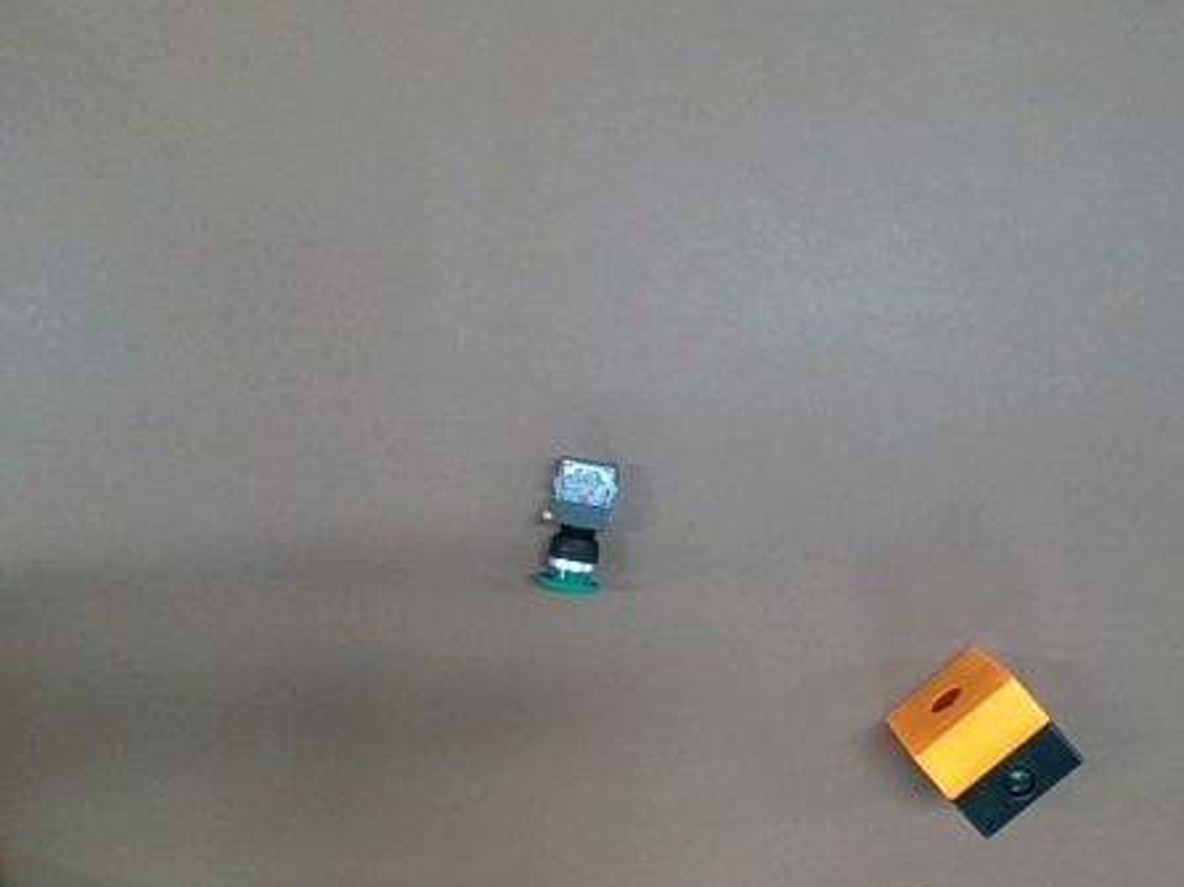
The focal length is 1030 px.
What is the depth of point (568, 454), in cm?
61.9
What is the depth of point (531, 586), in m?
0.632
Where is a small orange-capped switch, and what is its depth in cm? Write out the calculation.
Pixel: (973, 726)
Edges: (933, 680), (1032, 798)
Size in the image = √((1032 - 933)² + (798 - 680)²) = 154 px
Real size ≈ 8.7 cm
Depth = focal length · real size / size in the image = 1030 · 8.7 / 154 = 58.2 cm
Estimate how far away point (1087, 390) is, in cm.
61.0
